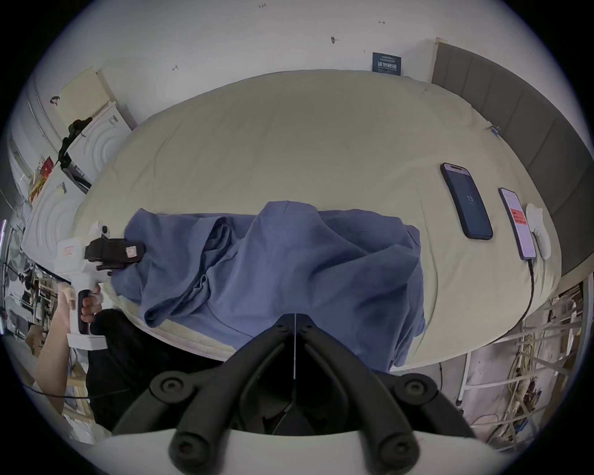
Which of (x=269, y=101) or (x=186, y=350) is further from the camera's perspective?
(x=269, y=101)

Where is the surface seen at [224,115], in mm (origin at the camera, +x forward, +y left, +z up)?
(411, 217, 365)

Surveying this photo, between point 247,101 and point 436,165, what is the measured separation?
0.559 meters

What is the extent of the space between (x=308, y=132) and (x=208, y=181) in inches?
8.27

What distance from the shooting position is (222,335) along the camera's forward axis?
17.2cm

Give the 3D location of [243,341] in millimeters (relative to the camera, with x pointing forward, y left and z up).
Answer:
(165, 59, -113)

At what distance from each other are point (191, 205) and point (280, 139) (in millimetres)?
205

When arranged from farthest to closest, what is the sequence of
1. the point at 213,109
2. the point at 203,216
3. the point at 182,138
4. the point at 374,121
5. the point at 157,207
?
the point at 213,109
the point at 182,138
the point at 374,121
the point at 157,207
the point at 203,216

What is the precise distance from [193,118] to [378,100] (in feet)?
2.003

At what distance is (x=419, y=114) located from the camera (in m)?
0.315

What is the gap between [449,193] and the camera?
0.212 meters

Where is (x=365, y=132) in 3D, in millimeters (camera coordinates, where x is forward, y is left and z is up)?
(289, -135, 206)

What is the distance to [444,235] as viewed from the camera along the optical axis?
186 mm

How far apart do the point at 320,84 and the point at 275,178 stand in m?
0.511

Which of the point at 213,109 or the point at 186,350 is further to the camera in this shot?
the point at 213,109

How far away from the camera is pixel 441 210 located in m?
0.202

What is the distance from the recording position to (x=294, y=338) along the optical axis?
0.082 m

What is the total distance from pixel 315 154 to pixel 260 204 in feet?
0.418

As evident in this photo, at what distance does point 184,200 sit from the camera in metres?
0.267

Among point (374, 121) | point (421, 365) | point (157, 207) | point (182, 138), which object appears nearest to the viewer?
point (421, 365)

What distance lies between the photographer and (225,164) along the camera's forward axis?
0.292 m

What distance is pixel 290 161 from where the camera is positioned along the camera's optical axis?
272 millimetres

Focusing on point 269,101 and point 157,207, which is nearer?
point 157,207
